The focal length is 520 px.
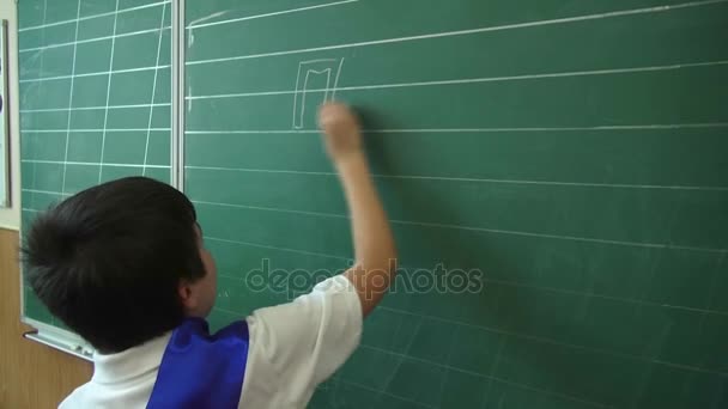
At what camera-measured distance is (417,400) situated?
1016 mm

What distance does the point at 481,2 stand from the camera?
878mm

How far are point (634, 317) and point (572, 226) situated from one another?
0.54 ft

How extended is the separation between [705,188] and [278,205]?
31.4 inches

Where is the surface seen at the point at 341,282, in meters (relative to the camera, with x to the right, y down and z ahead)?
(-0.04, 0.13, 0.85)

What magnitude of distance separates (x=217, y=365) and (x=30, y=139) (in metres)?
1.41

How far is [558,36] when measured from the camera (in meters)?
0.82

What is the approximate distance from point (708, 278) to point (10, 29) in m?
2.20

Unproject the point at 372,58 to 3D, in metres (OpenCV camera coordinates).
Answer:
(0.02, -0.28, 1.00)

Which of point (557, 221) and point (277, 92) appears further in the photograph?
point (277, 92)

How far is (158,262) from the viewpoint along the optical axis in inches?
29.4

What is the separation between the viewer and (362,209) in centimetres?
94

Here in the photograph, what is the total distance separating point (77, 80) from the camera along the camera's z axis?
61.3 inches

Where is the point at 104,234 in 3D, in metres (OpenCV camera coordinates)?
(-0.36, 0.04, 0.72)

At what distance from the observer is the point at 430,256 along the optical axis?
3.22 ft

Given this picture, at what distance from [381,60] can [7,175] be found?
1.61 meters

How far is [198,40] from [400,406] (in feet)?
3.17

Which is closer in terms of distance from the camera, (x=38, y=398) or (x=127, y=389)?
(x=127, y=389)

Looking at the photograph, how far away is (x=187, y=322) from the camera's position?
0.81 metres

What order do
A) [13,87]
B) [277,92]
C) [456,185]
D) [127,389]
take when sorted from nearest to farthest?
[127,389] → [456,185] → [277,92] → [13,87]

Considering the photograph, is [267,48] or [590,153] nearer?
[590,153]

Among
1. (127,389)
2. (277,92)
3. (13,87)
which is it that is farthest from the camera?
(13,87)

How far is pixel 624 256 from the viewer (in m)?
0.80
